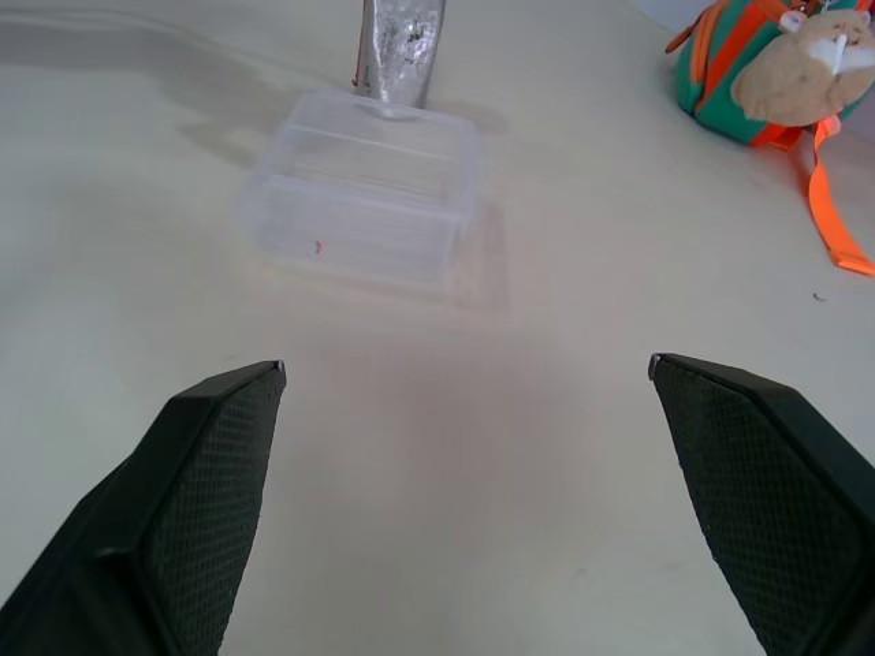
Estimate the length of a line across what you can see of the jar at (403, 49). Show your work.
True size ≈ 5.0 cm
Opposite edges: (360, 44), (435, 54)
Size in pixels = sqrt((435 - 360)^2 + (54 - 44)^2) = 76 px
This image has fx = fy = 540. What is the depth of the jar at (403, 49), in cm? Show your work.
Distance = focal length * true size / size in pixels = 540 * 5.0 / 76 = 35.5 cm
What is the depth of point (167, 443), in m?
0.066
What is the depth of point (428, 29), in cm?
35.2
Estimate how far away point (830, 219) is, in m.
0.430
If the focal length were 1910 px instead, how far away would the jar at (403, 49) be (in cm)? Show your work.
Distance = focal length * true size / size in pixels = 1910 * 5.0 / 76 = 125.7 cm
